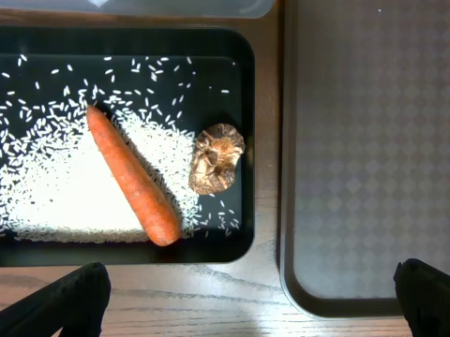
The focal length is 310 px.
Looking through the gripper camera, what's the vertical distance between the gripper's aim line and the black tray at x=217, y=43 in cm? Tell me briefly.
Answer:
Approximately 5.4 centimetres up.
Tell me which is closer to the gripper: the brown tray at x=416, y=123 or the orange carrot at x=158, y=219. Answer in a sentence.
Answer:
The orange carrot is nearest.
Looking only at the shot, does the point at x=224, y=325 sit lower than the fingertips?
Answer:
Yes.
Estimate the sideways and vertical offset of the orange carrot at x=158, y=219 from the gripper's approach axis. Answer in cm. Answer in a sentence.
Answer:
Shift 7.8 centimetres left and 7.6 centimetres down.
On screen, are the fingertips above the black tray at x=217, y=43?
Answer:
No.
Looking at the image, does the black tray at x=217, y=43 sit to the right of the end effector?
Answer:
no
